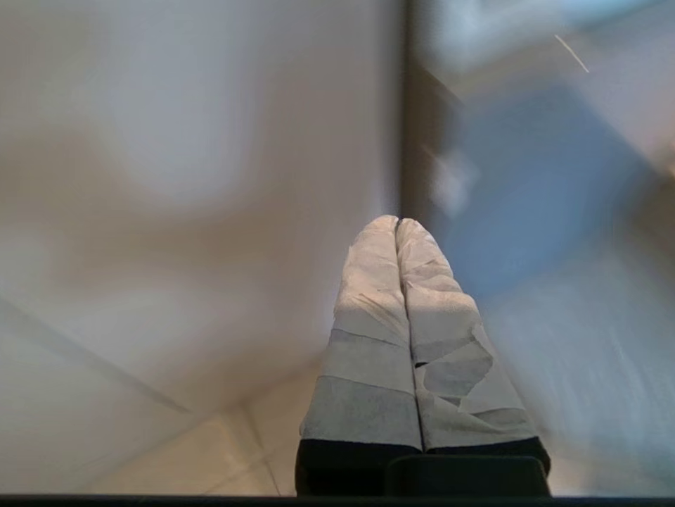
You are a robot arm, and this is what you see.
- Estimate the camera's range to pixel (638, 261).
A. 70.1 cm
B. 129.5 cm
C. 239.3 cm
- B.
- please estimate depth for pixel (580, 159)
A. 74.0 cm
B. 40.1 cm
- A.
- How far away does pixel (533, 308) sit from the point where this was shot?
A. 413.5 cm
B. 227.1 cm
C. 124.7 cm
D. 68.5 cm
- C.
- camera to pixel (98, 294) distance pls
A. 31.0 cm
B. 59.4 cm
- B.
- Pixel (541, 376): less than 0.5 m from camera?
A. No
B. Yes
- A.
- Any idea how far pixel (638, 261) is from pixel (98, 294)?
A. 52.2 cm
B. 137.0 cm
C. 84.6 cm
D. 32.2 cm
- B.
